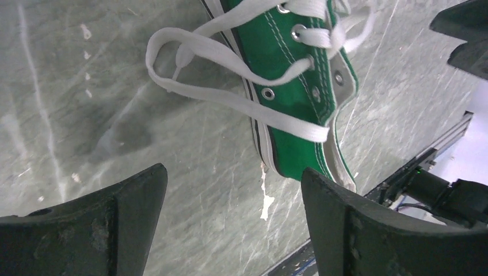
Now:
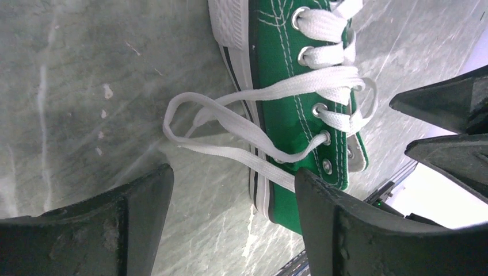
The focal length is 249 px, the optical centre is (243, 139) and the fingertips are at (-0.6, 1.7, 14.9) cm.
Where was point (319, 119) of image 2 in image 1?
[300, 43]
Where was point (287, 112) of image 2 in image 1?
[264, 38]
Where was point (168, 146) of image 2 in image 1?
[157, 91]
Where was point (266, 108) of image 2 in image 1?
[243, 37]
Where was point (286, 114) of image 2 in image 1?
[263, 40]
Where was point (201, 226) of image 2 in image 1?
[209, 180]
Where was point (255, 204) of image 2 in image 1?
[261, 158]
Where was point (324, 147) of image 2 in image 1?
[310, 73]
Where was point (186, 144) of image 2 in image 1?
[174, 87]
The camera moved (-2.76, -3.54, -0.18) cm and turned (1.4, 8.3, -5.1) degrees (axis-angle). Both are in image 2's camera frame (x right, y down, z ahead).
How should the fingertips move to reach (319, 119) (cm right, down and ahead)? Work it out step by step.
In image 1: (300, 43)
Lens distortion: small
With the camera's turn undone = (300, 43) rotated by (-1.4, -8.3, 5.1) degrees = (270, 56)
Parallax in y = 56 − 119 = -63 px
Pixels from centre = 56 − 139 = -83 px
Depth = (focal length × move down − pixels from centre × move ahead) / parallax = (249 × (-3.54) − (-83) × (-0.18)) / (-63) = (-881.46 − 14.94) / (-63) = -896.4 / (-63) = 14.2 cm
Right of the camera = (x − centre x) × depth / focal length = (319 − 243) × 14.2 / 249 = 4.3 cm
Down from the camera = (y − centre y) × depth / focal length = (119 − 139) × 14.2 / 249 = -1.1 cm
From the fingertips = (right, down, depth) − fingertips = (4.3, -1.1, 14.2) − (-0.6, 1.7, 14.9) = (4.9, -2.8, -0.7) cm
Would closing now pinch that exact spot? no
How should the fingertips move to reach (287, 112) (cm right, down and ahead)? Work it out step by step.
In image 1: (264, 38)
Lens distortion: small
With the camera's turn undone = (264, 38) rotated by (-1.4, -8.3, 5.1) degrees = (236, 46)
Parallax in y = 46 − 112 = -66 px
Pixels from centre = 46 − 139 = -93 px
Depth = (focal length × move down − pixels from centre × move ahead) / parallax = (249 × (-3.54) − (-93) × (-0.18)) / (-66) = (-881.46 − 16.74) / (-66) = -898.2 / (-66) = 13.6 cm
Right of the camera = (x − centre x) × depth / focal length = (287 − 243) × 13.6 / 249 = 2.4 cm
Down from the camera = (y − centre y) × depth / focal length = (112 − 139) × 13.6 / 249 = -1.5 cm
From the fingertips = (right, down, depth) − fingertips = (2.4, -1.5, 13.6) − (-0.6, 1.7, 14.9) = (3.0, -3.2, -1.3) cm
Would closing now pinch that exact spot? no
